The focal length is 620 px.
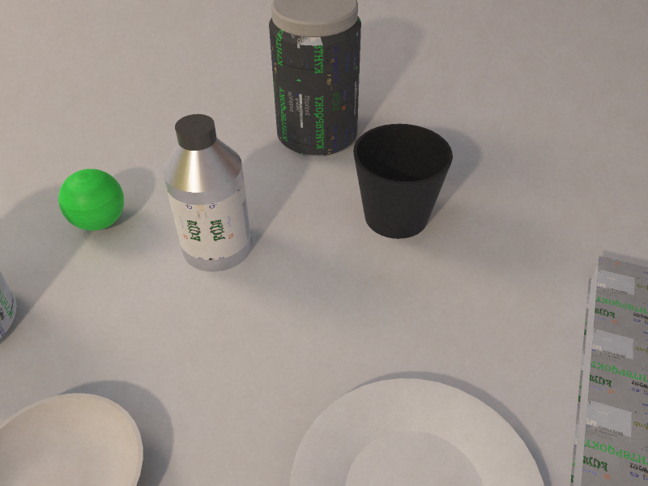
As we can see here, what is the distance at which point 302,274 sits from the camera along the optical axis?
1.774ft

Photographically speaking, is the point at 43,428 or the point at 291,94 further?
the point at 291,94

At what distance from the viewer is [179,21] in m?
0.881

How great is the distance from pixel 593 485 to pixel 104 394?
339 mm

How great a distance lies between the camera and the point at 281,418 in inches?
17.46

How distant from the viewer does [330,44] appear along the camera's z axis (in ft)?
1.851

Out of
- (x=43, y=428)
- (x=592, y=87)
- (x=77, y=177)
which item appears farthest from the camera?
(x=592, y=87)

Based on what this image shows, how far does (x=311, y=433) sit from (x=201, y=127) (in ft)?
0.781

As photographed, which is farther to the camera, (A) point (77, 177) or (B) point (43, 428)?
(A) point (77, 177)

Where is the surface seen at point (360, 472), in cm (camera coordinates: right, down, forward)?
(2.4, 15.2, 41.1)

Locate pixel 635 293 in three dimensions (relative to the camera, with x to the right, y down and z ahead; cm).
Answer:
(24.4, 4.0, 48.4)

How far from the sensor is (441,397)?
0.440 m

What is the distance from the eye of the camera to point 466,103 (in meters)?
0.727

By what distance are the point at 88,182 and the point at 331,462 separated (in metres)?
0.321

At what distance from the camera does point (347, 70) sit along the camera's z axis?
59.4 cm

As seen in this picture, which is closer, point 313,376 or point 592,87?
point 313,376

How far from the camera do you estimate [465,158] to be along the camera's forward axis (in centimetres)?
65.4

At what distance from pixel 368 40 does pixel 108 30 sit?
0.363 m

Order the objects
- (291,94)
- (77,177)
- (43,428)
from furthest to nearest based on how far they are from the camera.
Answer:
(291,94) → (77,177) → (43,428)

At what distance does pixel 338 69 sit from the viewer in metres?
0.585

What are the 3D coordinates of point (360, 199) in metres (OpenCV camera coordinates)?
(0.035, -0.043, 0.609)

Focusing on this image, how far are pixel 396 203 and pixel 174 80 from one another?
1.258 feet

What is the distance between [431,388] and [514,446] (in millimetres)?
67
